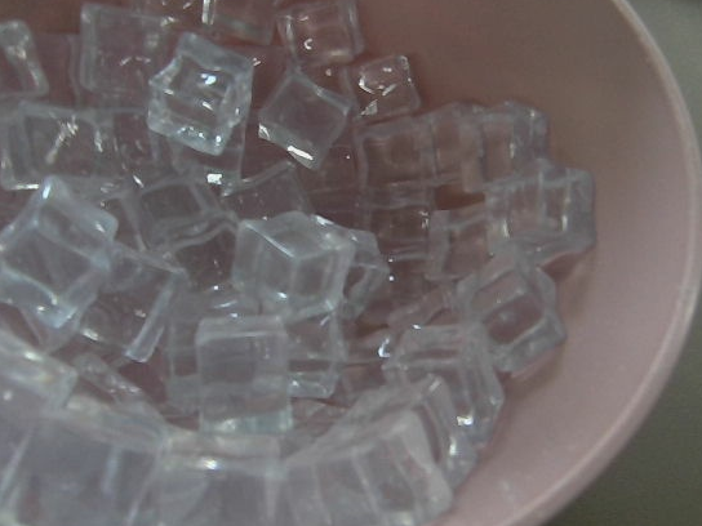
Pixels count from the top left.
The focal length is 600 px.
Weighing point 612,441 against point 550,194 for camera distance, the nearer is point 612,441.
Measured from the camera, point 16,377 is 113 mm away.
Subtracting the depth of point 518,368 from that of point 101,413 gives -36 mm.
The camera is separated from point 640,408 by 112 mm.
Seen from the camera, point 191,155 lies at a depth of 191 mm.
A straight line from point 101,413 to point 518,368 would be 98 mm long.
